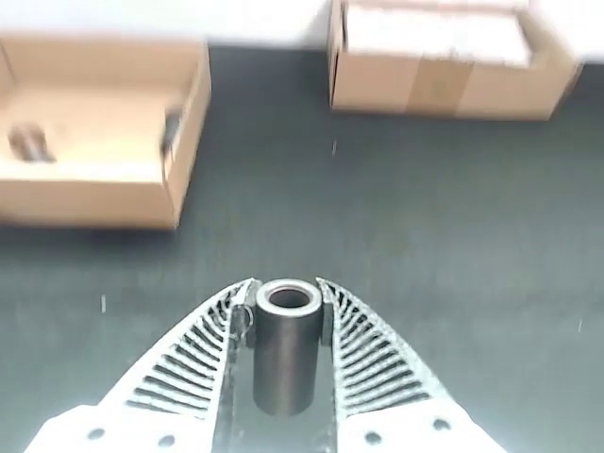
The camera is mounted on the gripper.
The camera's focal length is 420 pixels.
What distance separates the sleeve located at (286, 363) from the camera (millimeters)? 120
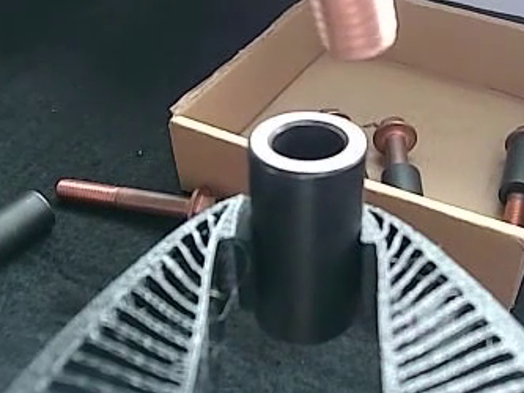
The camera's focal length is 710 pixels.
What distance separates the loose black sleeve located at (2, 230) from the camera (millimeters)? 280
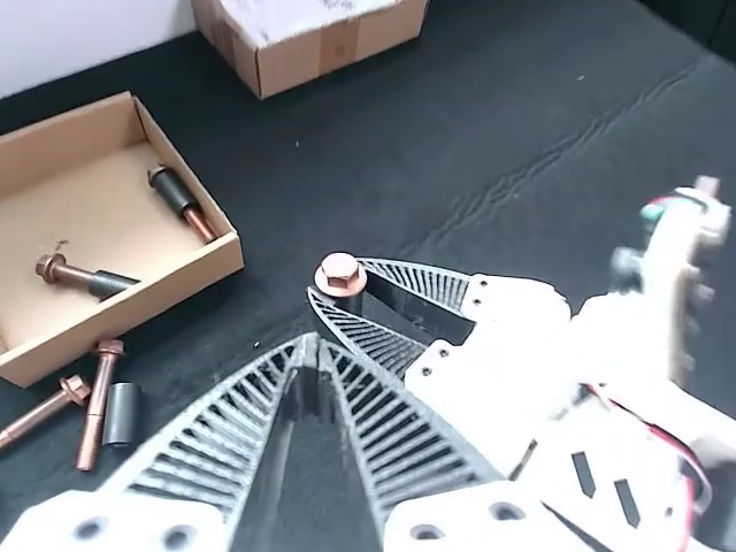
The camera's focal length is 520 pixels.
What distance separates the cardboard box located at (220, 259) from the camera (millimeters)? 354
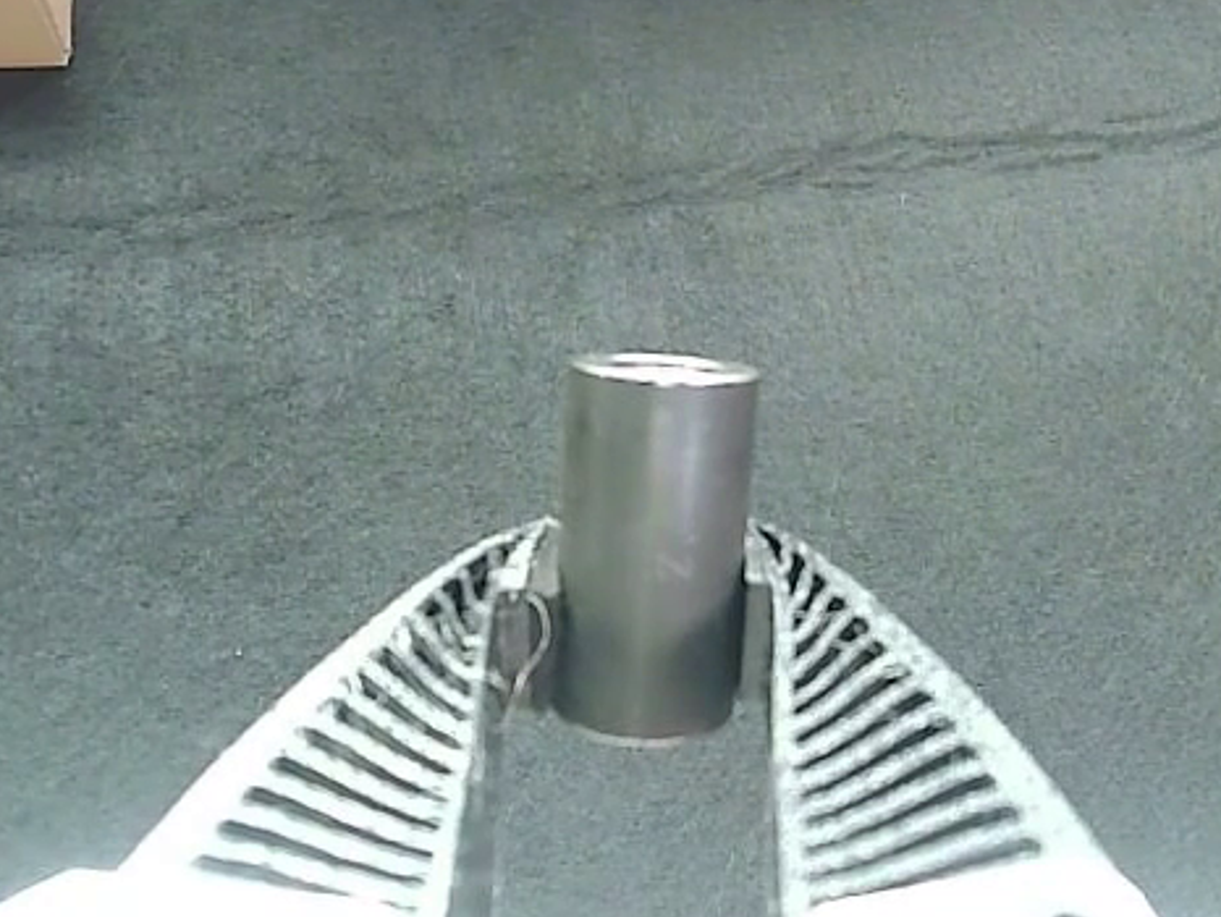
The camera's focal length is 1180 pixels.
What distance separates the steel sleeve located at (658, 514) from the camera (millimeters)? 115
